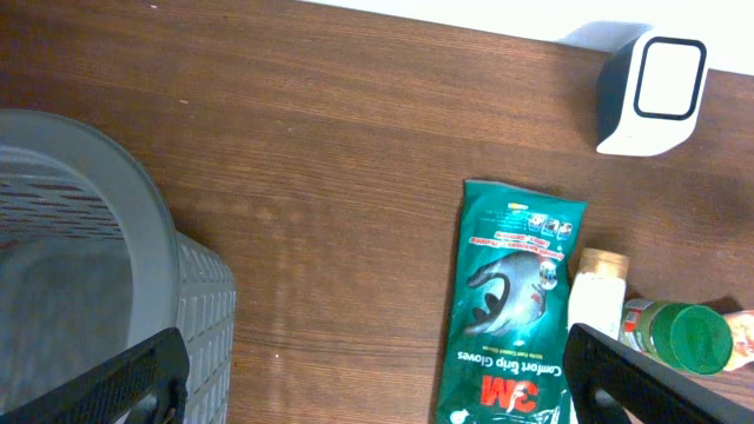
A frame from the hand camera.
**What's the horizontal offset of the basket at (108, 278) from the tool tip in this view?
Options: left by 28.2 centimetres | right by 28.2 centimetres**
left by 28.2 centimetres

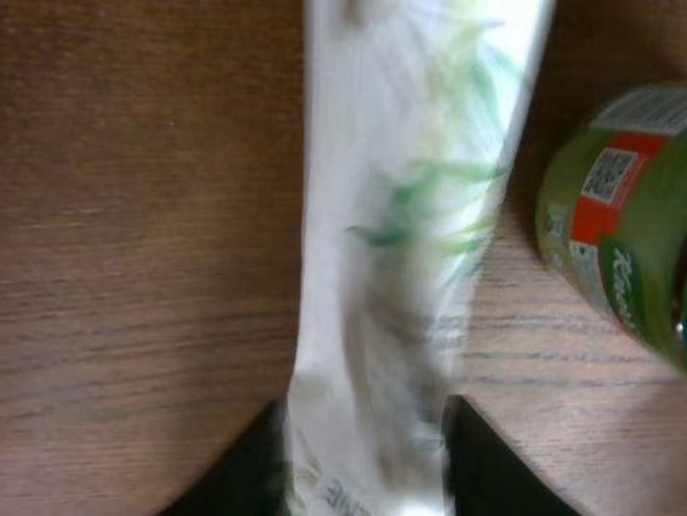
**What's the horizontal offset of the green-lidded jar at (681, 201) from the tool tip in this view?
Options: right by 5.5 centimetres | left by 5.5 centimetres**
right by 5.5 centimetres

